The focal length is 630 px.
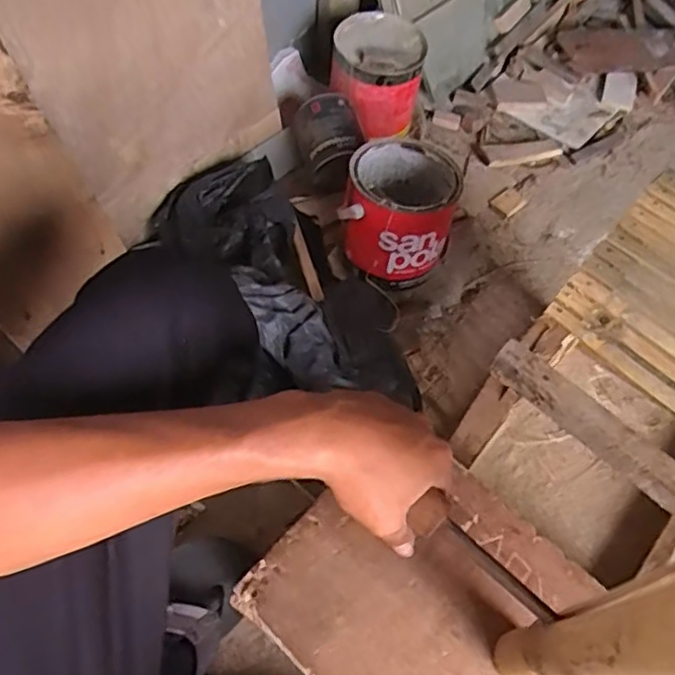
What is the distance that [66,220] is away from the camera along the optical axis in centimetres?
78.8

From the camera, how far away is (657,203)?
60.9 centimetres

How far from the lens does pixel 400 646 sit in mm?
528

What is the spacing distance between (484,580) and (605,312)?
25.2 centimetres

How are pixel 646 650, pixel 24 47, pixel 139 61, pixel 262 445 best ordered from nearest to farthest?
pixel 646 650
pixel 262 445
pixel 24 47
pixel 139 61

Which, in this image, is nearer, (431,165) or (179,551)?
(179,551)

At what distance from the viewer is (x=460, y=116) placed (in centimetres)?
114.7

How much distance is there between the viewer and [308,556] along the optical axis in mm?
559

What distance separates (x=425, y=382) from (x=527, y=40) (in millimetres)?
801

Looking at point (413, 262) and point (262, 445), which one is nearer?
point (262, 445)

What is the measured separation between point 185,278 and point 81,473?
0.159m

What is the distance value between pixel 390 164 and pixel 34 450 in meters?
0.694

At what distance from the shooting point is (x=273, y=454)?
1.199ft

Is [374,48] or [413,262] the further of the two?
[374,48]

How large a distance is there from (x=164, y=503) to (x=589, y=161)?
3.315ft

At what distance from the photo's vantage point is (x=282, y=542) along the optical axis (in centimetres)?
56.5

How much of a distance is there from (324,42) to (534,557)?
3.032 feet

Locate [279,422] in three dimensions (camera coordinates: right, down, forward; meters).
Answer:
(-0.033, 0.049, 0.372)

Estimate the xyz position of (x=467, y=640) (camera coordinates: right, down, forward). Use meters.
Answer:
(0.107, 0.247, 0.528)

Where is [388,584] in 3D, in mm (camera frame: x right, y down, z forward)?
(44, 212, 553)

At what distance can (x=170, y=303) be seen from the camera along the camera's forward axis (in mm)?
430

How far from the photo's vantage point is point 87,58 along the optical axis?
0.722m

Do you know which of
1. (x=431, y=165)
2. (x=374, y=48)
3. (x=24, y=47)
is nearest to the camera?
(x=24, y=47)
